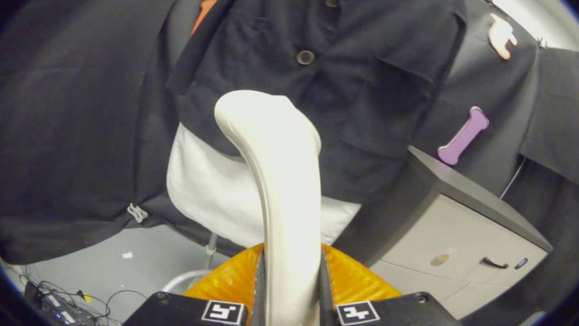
Operator: From the camera, how far is the spot at (474, 145)?
Robot: 748 mm
Operator: Report the depth value at the spot at (350, 95).
Robot: 285 mm
Operator: Along the viewing direction, how far away is the spot at (356, 227)?
Robot: 391 mm
Operator: How far away from the viewer does the spot at (378, 121) sit?
Robot: 291 mm
Operator: The spot at (193, 105) and the spot at (356, 227): distance?
Robot: 375 mm
